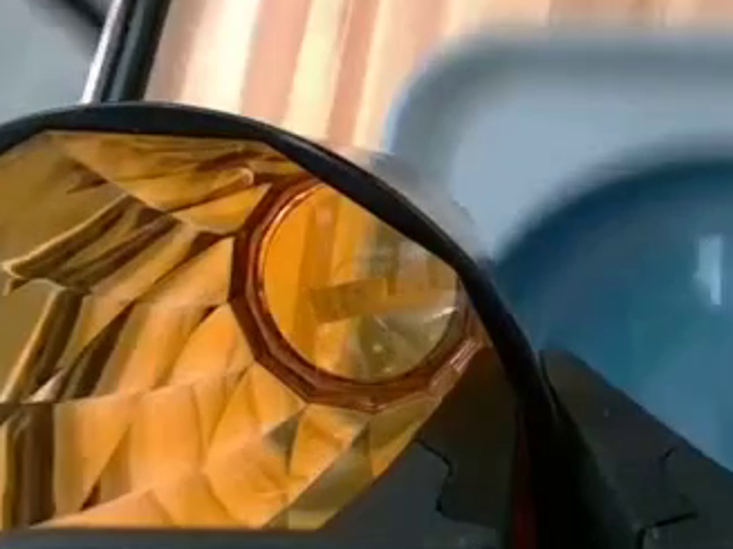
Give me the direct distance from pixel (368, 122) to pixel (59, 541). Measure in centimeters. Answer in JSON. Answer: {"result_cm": 39.1}
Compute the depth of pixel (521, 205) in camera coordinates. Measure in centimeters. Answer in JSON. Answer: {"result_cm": 37.0}
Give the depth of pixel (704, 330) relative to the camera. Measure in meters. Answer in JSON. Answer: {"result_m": 0.323}
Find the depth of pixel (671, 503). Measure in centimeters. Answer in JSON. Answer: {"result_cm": 5.9}
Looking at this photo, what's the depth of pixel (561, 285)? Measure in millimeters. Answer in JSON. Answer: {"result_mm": 345}
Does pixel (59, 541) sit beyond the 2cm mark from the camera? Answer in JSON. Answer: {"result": true}
